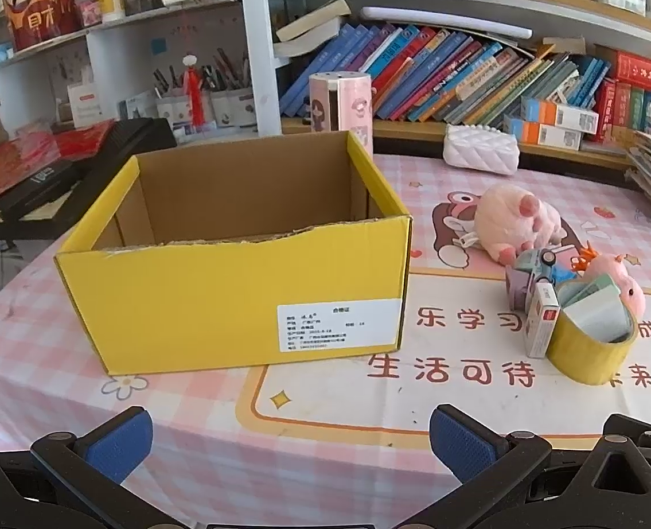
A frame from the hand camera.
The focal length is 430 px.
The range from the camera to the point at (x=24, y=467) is 7.1 cm.
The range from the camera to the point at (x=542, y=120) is 66.4 cm.
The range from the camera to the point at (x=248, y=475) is 27.3 cm.
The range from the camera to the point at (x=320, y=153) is 44.9 cm.
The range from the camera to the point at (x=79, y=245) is 27.3 cm.
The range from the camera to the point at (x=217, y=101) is 89.5 cm.
